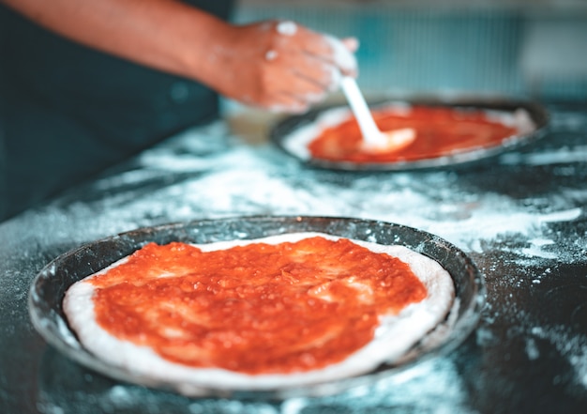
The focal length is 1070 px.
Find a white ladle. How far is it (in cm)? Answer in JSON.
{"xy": [369, 124], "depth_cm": 118.0}
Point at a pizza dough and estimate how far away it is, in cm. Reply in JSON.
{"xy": [230, 379], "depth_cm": 68.9}
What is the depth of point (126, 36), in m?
1.148
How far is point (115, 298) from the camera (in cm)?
78.9
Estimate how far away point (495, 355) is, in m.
0.733
